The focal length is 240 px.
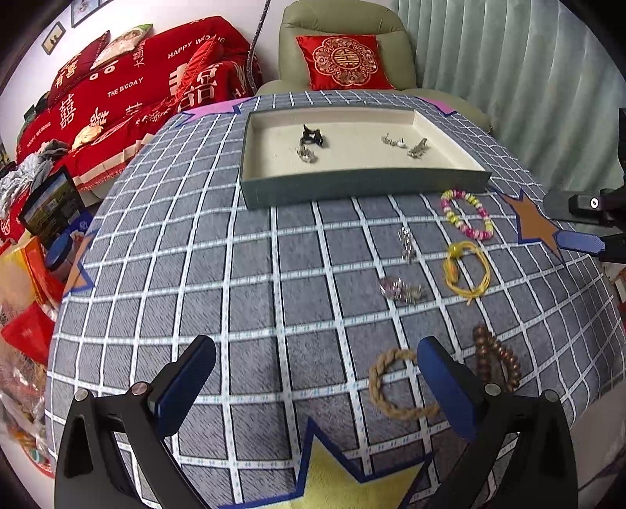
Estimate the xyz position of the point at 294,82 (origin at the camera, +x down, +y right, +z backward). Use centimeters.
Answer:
(-77.4, -9.1, -79.0)

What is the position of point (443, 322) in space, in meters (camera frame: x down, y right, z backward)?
(0.039, 0.093, -0.155)

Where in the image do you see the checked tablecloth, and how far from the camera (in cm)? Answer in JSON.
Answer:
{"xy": [219, 250], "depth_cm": 19.4}

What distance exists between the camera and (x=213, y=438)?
111 millimetres

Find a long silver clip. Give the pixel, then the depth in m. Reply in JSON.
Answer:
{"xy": [418, 147], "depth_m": 0.290}

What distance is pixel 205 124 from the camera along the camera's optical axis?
381mm

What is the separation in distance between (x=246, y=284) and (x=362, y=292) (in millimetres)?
85

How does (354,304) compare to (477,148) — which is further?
(477,148)

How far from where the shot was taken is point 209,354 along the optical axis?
9.9 centimetres

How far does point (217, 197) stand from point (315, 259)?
0.13 m

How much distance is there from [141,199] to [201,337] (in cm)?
25.5

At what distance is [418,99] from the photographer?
0.51 m

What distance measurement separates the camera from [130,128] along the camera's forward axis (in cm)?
72.9

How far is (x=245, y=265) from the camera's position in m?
0.18

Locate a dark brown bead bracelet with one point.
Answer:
[496,362]

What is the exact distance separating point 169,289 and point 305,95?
53.3 cm

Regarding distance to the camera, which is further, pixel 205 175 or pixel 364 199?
pixel 205 175

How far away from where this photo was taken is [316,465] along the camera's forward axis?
4.13 inches

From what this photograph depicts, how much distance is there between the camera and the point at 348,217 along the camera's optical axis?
0.21m

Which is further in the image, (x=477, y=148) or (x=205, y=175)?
(x=477, y=148)
